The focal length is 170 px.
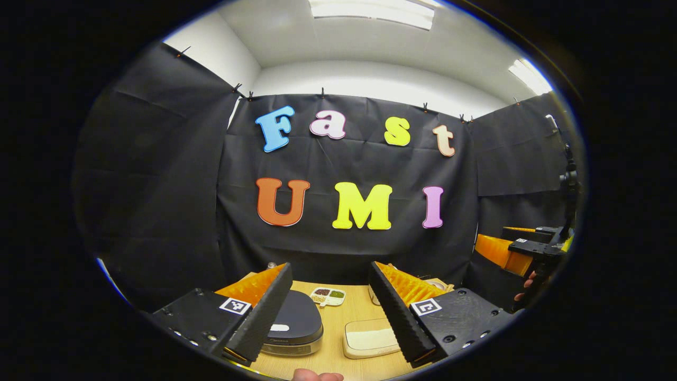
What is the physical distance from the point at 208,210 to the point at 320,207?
674 millimetres

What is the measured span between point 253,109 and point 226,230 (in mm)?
957

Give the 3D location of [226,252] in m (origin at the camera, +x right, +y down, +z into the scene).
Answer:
(-0.702, 0.434, 0.829)

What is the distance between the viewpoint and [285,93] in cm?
102.8

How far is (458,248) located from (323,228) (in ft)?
2.738

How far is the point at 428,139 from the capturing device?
0.963 m

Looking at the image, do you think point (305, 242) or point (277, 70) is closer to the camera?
point (305, 242)

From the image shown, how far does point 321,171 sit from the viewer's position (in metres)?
0.952

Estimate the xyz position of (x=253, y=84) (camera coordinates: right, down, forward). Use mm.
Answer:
(-731, -1064, 1043)

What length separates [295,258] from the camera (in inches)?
33.48

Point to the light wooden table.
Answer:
[338, 346]

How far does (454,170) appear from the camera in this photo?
873 mm

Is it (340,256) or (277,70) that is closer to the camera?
(340,256)

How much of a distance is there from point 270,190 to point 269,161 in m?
0.198

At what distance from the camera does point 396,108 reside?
1.007 m

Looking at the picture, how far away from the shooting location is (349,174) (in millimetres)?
956

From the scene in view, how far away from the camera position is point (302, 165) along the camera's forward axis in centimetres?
95.0
